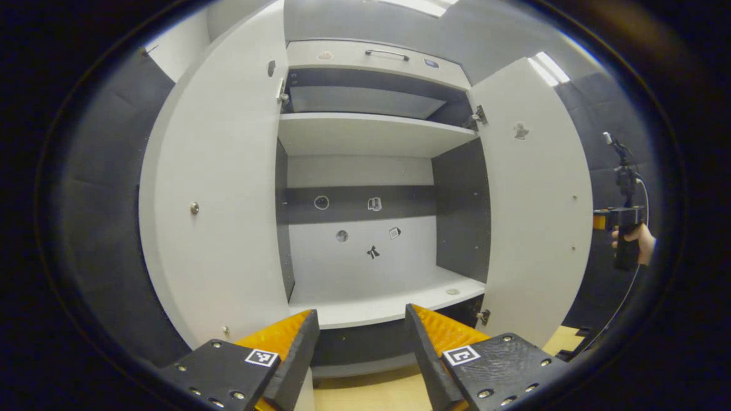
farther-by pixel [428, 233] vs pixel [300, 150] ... 5.7 inches.
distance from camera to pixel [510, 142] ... 13.1 inches.
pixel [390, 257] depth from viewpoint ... 24.6 inches.
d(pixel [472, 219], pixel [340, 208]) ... 15.1 inches.
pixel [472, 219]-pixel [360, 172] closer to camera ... Pixel [472, 219].
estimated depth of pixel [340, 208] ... 23.4 inches.
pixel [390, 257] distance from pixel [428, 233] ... 6.5 inches.
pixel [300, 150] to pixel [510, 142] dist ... 21.0 inches.
